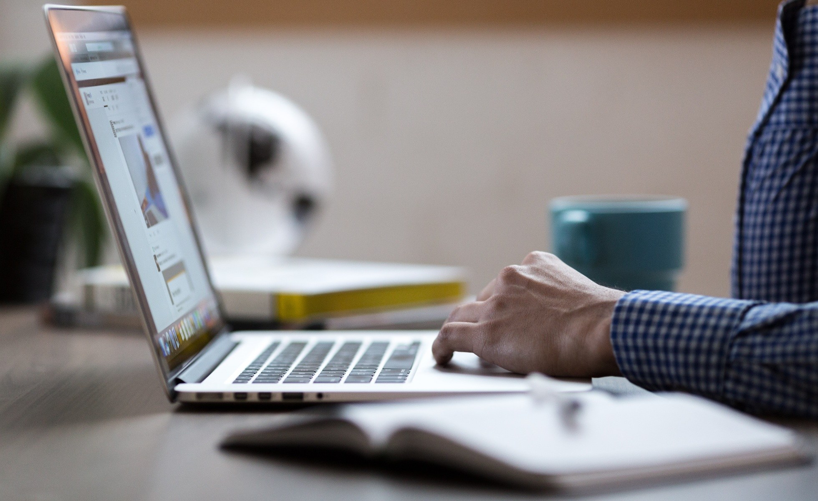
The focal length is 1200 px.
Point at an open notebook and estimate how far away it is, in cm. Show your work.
Pixel: (546, 436)
Opposite edges: (231, 436), (804, 453)
Apparent span = √((804 − 231)² + (453 − 436)²) = 573 px
Real span ≈ 25.1 cm
Depth = focal length × real span ÷ apparent span = 1200 × 25.1 ÷ 573 = 52.6 cm
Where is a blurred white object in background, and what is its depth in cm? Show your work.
Pixel: (253, 169)
Opposite edges: (230, 83), (277, 253)
Apparent span = √((277 − 230)² + (253 − 83)²) = 176 px
Real span ≈ 16.7 cm
Depth = focal length × real span ÷ apparent span = 1200 × 16.7 ÷ 176 = 113.9 cm
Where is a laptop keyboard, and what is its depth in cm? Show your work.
Pixel: (333, 366)
Opposite edges: (233, 380), (416, 356)
Apparent span = √((416 − 233)² + (380 − 356)²) = 185 px
Real span ≈ 10.8 cm
Depth = focal length × real span ÷ apparent span = 1200 × 10.8 ÷ 185 = 70.1 cm
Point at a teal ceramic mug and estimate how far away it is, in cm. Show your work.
Pixel: (621, 238)
Opposite edges: (552, 227), (683, 250)
Apparent span = √((683 − 552)² + (250 − 227)²) = 133 px
Real span ≈ 9.4 cm
Depth = focal length × real span ÷ apparent span = 1200 × 9.4 ÷ 133 = 84.8 cm
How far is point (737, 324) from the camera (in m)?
0.619
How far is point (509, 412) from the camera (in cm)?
53.8
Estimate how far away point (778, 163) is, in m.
0.818
